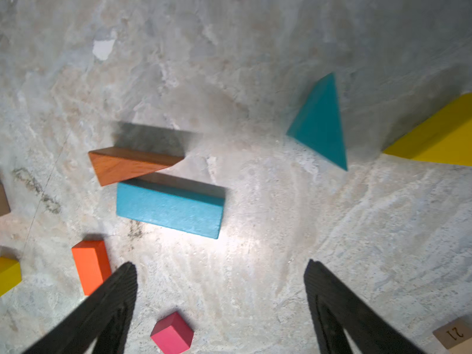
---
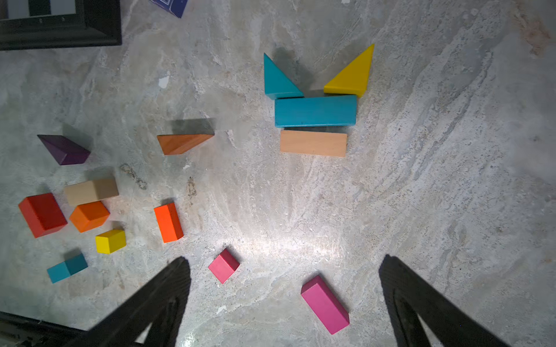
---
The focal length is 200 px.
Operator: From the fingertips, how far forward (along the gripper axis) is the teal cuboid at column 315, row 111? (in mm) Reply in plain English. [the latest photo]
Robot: Something like 159 mm.
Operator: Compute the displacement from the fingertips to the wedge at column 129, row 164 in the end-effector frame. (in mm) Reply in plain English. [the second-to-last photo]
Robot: 67 mm to the left, 29 mm up and 71 mm forward in the gripper frame.
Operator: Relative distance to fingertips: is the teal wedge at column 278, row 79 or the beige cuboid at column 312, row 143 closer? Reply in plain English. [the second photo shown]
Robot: That would be the beige cuboid.
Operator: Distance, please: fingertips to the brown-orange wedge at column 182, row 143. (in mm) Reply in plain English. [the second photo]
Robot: I estimate 208 mm.
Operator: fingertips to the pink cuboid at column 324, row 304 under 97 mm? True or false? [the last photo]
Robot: false
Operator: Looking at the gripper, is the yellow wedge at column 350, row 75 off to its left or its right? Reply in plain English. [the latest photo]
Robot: The yellow wedge at column 350, row 75? right.
